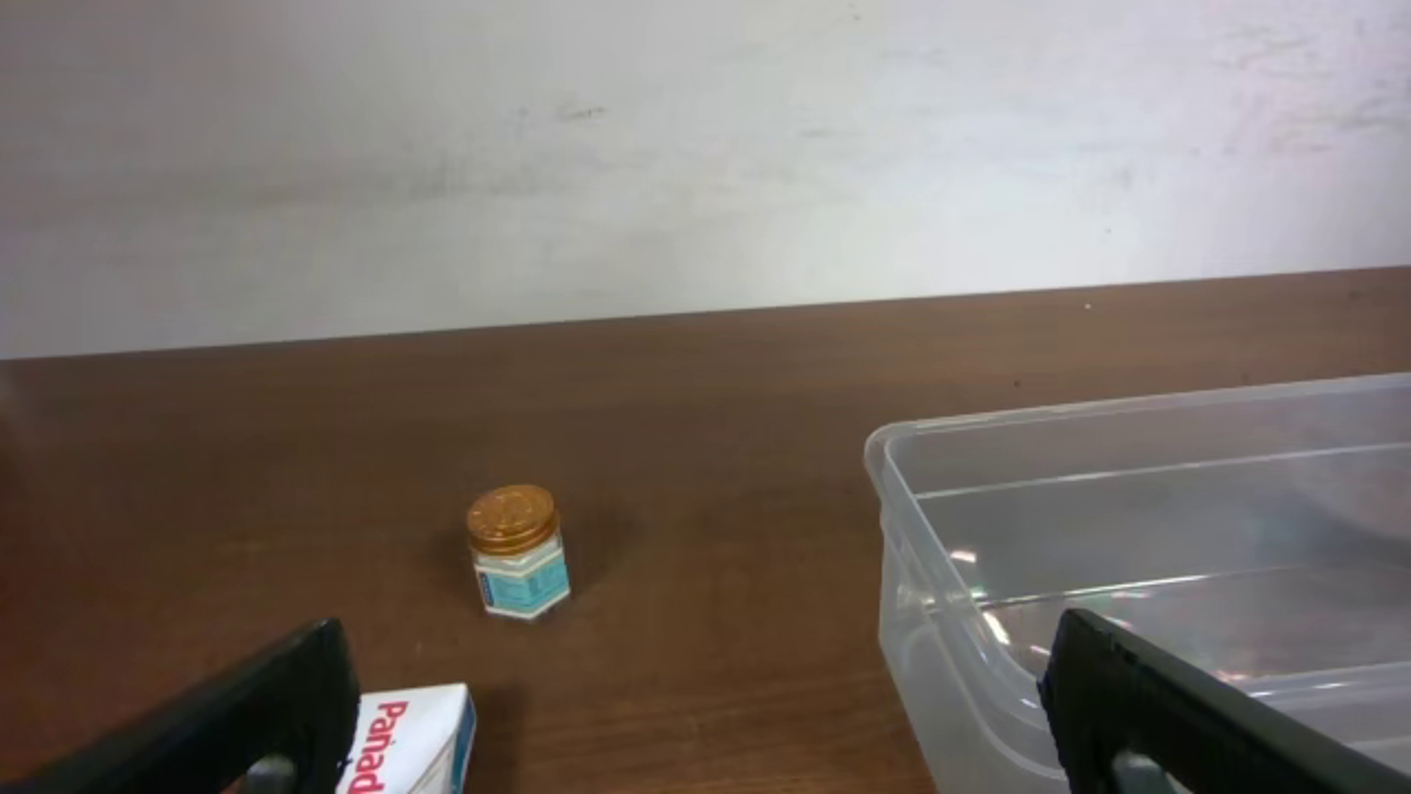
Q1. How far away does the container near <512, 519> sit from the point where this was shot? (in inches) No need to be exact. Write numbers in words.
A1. twelve inches

